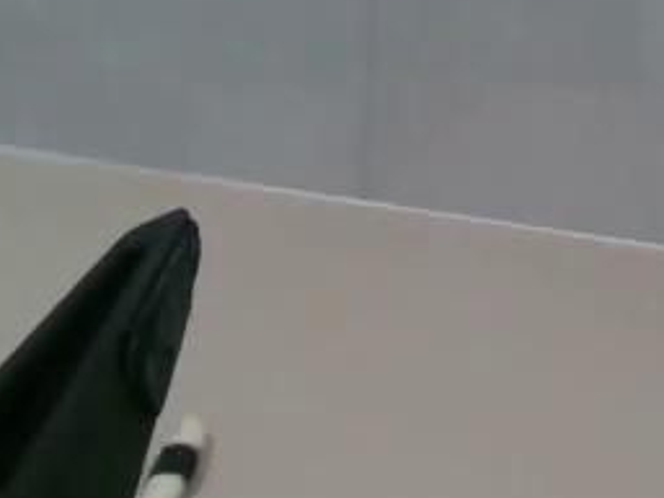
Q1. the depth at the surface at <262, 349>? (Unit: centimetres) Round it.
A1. about 58 cm

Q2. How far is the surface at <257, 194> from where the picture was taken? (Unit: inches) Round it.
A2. about 31 in

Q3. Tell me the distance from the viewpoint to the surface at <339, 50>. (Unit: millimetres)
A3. about 766 mm

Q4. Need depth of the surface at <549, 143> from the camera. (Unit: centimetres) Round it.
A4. about 74 cm

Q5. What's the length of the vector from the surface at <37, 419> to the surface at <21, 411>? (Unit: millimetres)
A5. about 2 mm

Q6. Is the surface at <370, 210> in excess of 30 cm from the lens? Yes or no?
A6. yes

